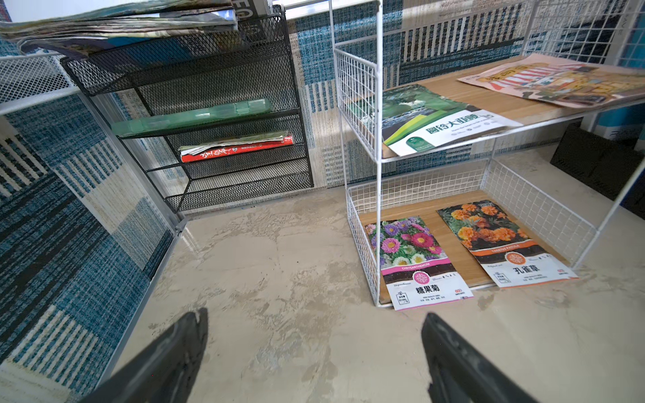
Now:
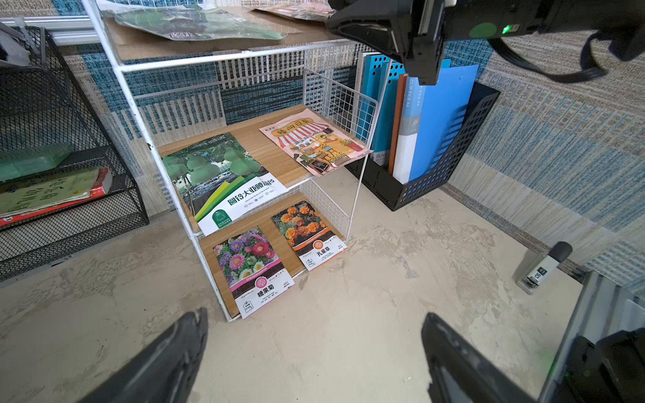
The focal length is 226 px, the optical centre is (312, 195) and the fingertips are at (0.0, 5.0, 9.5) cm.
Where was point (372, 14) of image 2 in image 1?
out of view
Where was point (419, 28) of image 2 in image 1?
out of view
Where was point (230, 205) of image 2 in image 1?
[430, 134]
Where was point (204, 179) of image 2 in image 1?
[392, 114]
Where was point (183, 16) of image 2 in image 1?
out of view
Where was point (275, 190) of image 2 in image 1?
[500, 122]
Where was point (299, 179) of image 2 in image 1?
[540, 116]
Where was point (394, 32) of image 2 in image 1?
out of view
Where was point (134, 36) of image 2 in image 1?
out of view
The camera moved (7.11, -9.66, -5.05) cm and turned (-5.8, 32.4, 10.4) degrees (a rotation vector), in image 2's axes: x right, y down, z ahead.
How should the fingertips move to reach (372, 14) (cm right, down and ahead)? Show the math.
Same point in image 1: out of view, so can't triangulate
Depth ≈ 16.7 cm
Right of the camera ≈ 4.5 cm
Down from the camera ≈ -12.6 cm
Offset = (right, down, depth) − fingertips = (4.5, -12.6, 16.7) − (0.0, 5.0, 9.5) = (4.5, -17.6, 7.2) cm
Between the fingers? no
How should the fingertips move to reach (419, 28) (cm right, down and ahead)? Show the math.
Same point in image 1: out of view, so can't triangulate
Depth ≈ 14.8 cm
Right of the camera ≈ 7.1 cm
Down from the camera ≈ -10.3 cm
Offset = (right, down, depth) − fingertips = (7.1, -10.3, 14.8) − (0.0, 5.0, 9.5) = (7.1, -15.3, 5.3) cm
Between the fingers? no
